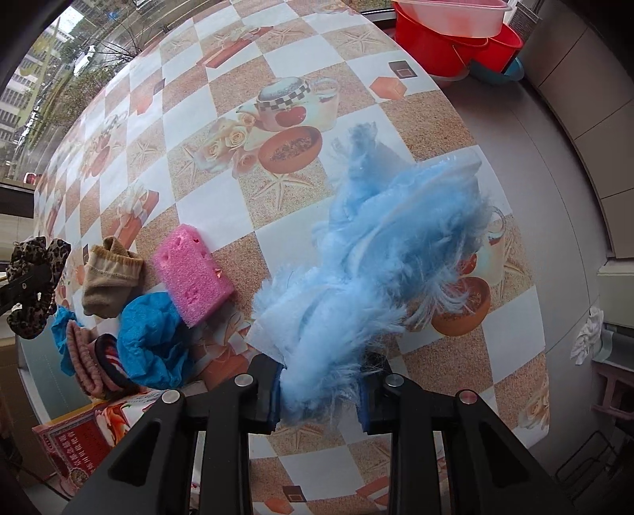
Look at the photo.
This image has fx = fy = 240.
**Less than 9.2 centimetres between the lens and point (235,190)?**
No.

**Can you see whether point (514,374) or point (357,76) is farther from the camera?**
Point (357,76).

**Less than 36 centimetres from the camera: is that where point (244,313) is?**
Yes.

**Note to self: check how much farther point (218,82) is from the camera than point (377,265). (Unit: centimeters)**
Approximately 10.7 centimetres.

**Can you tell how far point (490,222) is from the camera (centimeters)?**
Approximately 15.1 centimetres.

